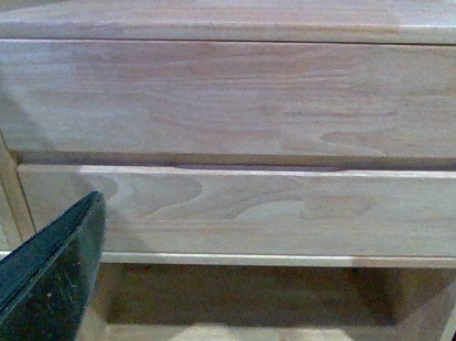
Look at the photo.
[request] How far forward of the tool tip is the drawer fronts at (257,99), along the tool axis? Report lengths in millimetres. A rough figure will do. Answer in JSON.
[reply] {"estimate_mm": 300}
